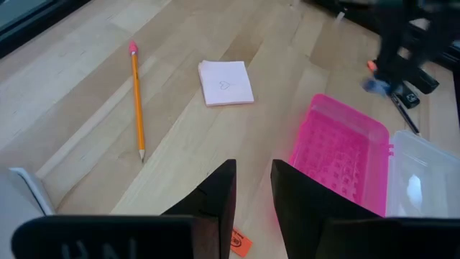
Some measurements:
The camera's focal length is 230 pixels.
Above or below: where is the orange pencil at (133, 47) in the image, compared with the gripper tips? above
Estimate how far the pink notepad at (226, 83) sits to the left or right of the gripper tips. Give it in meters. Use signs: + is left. 0.021
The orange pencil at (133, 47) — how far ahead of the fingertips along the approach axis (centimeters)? 28.7
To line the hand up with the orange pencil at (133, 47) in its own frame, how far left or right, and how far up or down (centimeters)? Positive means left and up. 16.5, 5.6
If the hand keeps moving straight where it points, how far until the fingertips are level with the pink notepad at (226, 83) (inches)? 10.7
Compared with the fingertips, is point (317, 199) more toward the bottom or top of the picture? bottom
